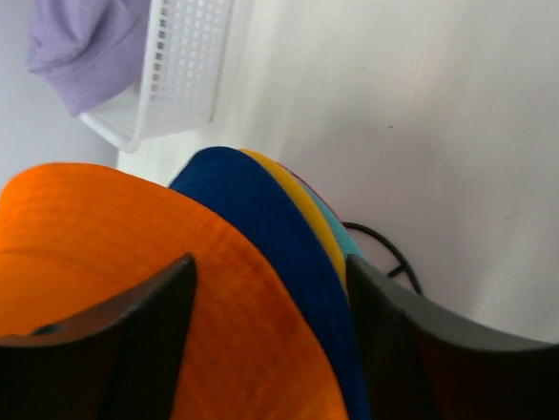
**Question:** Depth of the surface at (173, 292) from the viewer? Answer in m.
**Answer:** 0.106 metres

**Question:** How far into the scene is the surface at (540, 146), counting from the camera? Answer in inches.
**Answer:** 8.3 inches

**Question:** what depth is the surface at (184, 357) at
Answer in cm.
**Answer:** 11.9 centimetres

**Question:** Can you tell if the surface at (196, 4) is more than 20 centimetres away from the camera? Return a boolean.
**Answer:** true

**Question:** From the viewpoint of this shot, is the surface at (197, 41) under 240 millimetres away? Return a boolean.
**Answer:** false

